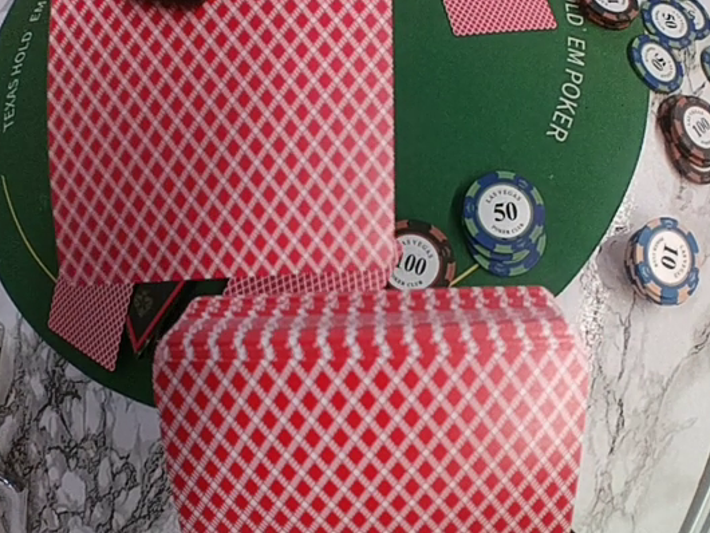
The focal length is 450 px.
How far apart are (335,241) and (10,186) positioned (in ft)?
0.979

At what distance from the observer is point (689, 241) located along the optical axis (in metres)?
0.181

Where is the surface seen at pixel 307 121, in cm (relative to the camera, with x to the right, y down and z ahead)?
(-0.8, -2.3, 6.8)

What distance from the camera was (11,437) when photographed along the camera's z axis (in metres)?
0.232

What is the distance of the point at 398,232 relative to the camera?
0.667 feet

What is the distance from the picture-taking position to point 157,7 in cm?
6.3

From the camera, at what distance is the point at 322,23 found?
0.066m

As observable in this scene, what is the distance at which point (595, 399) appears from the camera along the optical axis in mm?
201

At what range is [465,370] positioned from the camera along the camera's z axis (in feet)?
0.185

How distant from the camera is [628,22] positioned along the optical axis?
0.208m

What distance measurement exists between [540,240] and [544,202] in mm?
20

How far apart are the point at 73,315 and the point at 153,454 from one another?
92 millimetres

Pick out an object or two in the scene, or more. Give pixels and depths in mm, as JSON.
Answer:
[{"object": "deck", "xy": [374, 455], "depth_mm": 57}, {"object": "single card", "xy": [219, 122], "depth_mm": 67}]

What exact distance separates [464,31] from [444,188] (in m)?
0.095

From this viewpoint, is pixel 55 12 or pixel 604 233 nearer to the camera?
pixel 55 12

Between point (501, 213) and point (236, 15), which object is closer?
point (236, 15)

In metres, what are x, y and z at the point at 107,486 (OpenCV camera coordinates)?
(-0.150, 0.130, 0.222)
